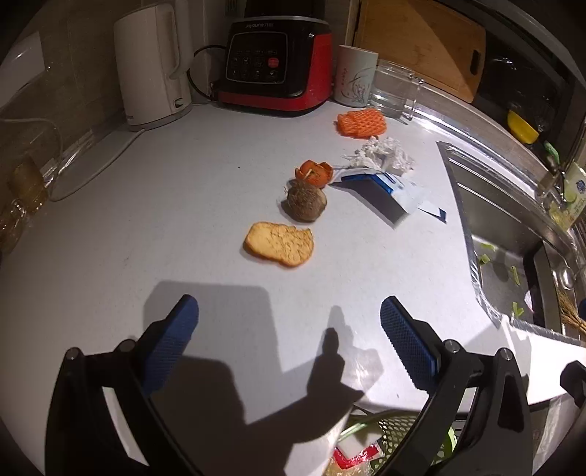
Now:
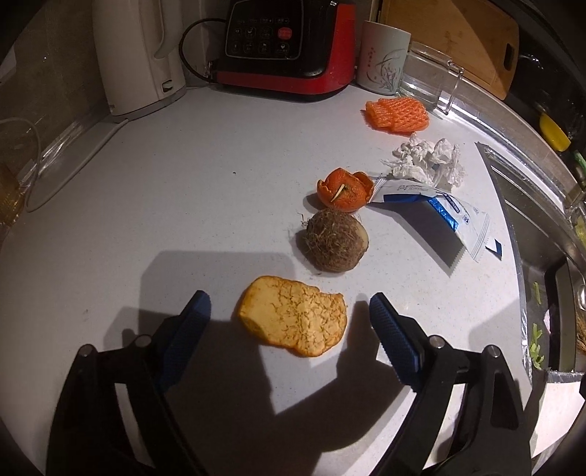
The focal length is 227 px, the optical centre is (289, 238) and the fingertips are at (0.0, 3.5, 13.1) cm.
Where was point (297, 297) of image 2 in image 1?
[282, 233]
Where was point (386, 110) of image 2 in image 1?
[351, 120]
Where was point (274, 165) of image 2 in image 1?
[266, 162]
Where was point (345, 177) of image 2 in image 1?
[313, 165]
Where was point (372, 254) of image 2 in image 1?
[332, 212]
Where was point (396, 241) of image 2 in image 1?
[350, 205]
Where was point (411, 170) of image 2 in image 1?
[363, 160]
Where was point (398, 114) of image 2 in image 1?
[361, 122]
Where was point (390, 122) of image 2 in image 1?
[355, 129]
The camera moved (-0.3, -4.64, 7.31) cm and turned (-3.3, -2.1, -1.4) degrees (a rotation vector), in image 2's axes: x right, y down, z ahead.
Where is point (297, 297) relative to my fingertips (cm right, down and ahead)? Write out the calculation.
In image 1: (282, 233)
Lens distortion: small
Without the rotation = (282, 233) rotated by (3.3, 2.1, 1.4) degrees = (291, 220)
Parallax in y = 220 − 297 = -77 px
Pixels from centre = 220 − 238 = -18 px
Depth = (focal length × move down − pixels from centre × move ahead) ÷ parallax = (227 × (-4.64) − (-18) × 7.31) ÷ (-77) = (-1053.28 − (-131.58)) ÷ (-77) = -921.7 ÷ (-77) = 12.0 cm
Right of the camera = (x − centre x) × depth ÷ focal length = (297 − 289) × 12.0 ÷ 227 = 0.4 cm
Down from the camera = (y − centre y) × depth ÷ focal length = (297 − 238) × 12.0 ÷ 227 = 3.1 cm
From the fingertips = (right, down, depth) − fingertips = (0.4, 3.1, 12.0) − (0.0, 3.5, 13.1) = (0.4, -0.4, -1.1) cm
Would closing now pinch that exact spot? yes
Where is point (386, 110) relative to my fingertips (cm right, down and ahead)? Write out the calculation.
In image 1: (351, 120)
Lens distortion: too large to triangulate
Estimated depth ≈ 22.5 cm
Right of the camera ≈ 11.8 cm
Down from the camera ≈ -15.7 cm
From the fingertips = (right, down, depth) − fingertips = (11.8, -15.7, 22.5) − (0.0, 3.5, 13.1) = (11.8, -19.2, 9.4) cm
Would closing now pinch that exact spot? no
